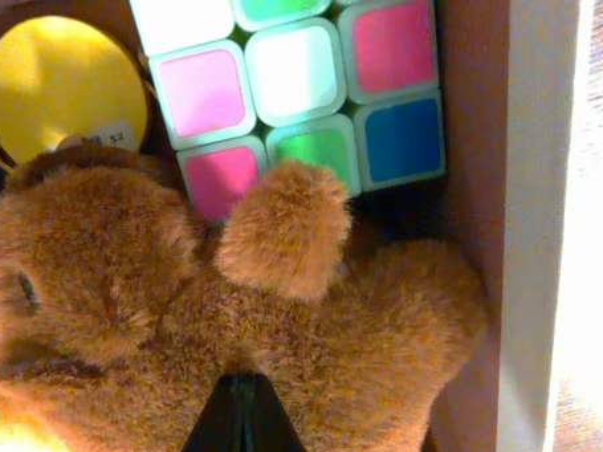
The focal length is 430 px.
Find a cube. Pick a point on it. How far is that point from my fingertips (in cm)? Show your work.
Where the fingertips would meet: at (243, 391), depth ~ 9.5 cm
Cube: at (294, 61), depth ~ 8.4 cm
Forward = object depth - fingertip depth = 8.4 - 9.5 = -1.1 cm
Right of the fingertips ~ 1.0 cm
Down from the fingertips ~ -6.8 cm
Distance = sqrt(forward**2 + right**2 + down**2) = sqrt((-1.1)**2 + 1.0**2 + (-6.8)**2) = 7.0 cm
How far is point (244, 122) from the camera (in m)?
0.088
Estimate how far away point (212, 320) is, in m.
0.085
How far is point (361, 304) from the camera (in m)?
0.087
